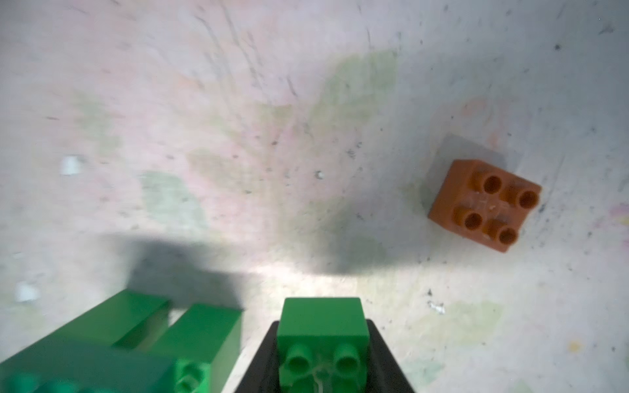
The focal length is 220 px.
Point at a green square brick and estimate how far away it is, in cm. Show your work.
Pixel: (322, 329)
Edge pixels: (277, 345), (368, 345)
Size in pixels = 368 - 277 = 91 px
True size ≈ 3.0 cm
Depth = focal length · true size / size in pixels = 220 · 3.0 / 91 = 7.3 cm
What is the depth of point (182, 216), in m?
0.130
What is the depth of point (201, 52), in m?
0.113
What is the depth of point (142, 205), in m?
0.131
